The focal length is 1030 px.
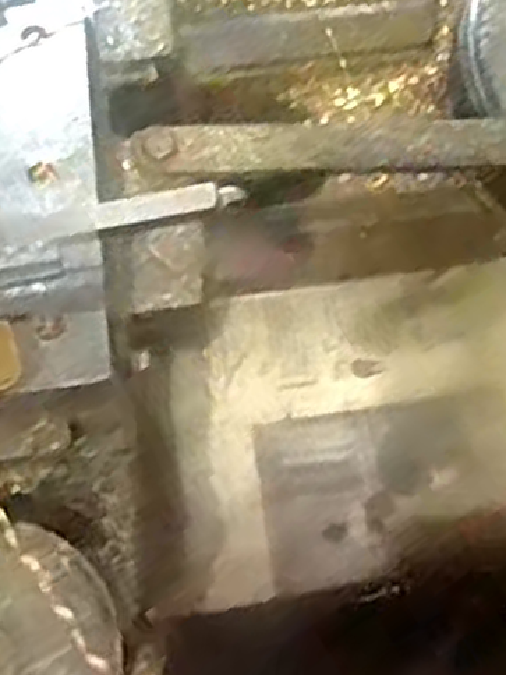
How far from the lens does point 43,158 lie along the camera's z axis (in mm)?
423

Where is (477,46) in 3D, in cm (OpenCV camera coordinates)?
(11.4, -14.6, 50.3)

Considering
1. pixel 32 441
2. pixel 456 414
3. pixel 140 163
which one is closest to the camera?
pixel 32 441

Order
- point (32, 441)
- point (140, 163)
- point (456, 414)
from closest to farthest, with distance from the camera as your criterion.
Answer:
point (32, 441) < point (140, 163) < point (456, 414)

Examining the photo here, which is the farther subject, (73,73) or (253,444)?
(253,444)

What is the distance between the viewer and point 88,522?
43.7cm

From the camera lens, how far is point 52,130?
0.428 meters

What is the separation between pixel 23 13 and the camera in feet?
1.479

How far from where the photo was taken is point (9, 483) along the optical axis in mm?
435

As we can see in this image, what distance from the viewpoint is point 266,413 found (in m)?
0.560

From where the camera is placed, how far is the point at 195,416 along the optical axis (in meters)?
0.562

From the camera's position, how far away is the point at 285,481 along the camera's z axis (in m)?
0.563

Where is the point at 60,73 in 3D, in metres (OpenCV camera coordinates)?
(-0.084, -0.114, 0.437)

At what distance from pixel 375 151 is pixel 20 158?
0.521 feet

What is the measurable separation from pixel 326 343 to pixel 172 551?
0.139 meters

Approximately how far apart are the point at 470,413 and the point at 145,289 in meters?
0.197

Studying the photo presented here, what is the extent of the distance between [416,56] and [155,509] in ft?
0.929

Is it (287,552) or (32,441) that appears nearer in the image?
(32,441)

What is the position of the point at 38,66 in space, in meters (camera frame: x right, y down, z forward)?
(-0.093, -0.117, 0.438)

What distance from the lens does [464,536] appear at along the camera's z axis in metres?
0.582

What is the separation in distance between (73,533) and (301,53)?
0.869ft

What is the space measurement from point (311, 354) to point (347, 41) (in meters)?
0.170
